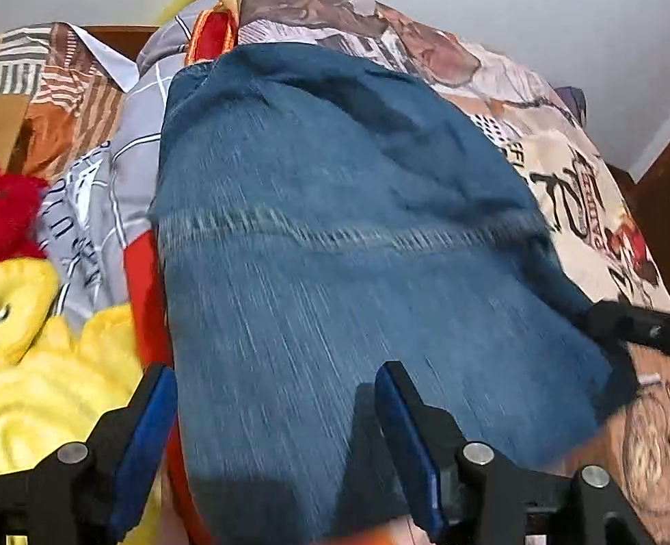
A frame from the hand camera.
the folded jeans at pixel (x=331, y=249) vs pixel (x=20, y=183) farther	pixel (x=20, y=183)
estimated depth of the towel at pixel (x=3, y=393)	179 millimetres
measured distance the folded jeans at pixel (x=331, y=249) to pixel (x=624, y=127)	2248 millimetres
larger camera distance pixel (x=624, y=127) or pixel (x=621, y=265)	pixel (x=624, y=127)
pixel (x=62, y=536)–the towel at pixel (x=3, y=393) distance	202 millimetres
viewer distance to pixel (x=385, y=17)	525 millimetres
lens-to-pixel (x=435, y=480) distance	72 millimetres
